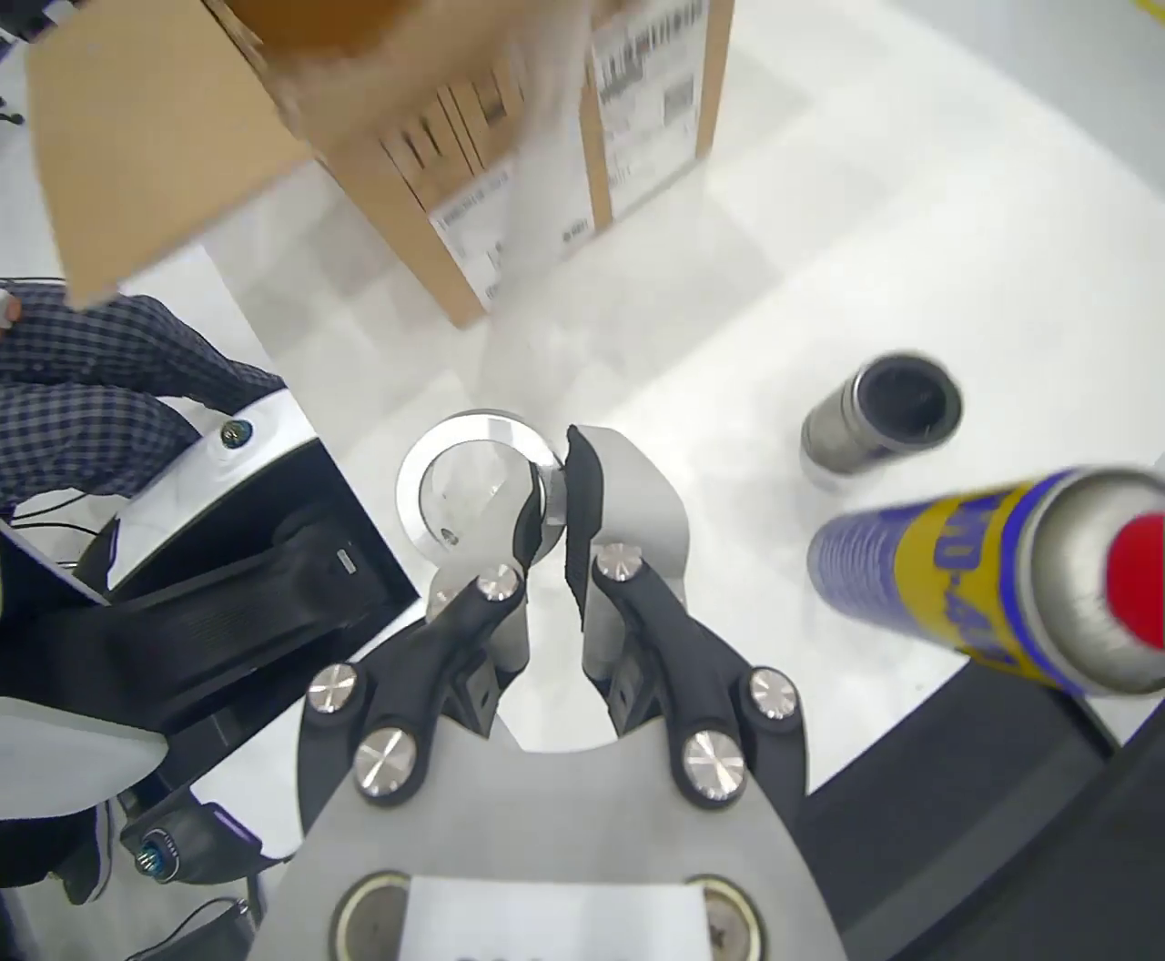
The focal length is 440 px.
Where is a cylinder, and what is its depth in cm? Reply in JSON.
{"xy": [899, 405], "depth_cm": 21.2}
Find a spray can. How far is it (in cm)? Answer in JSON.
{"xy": [997, 599], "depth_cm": 11.4}
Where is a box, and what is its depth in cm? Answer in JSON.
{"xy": [164, 115], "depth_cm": 18.4}
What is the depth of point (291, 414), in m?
0.701
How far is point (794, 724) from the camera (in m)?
0.064
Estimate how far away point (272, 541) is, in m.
0.740
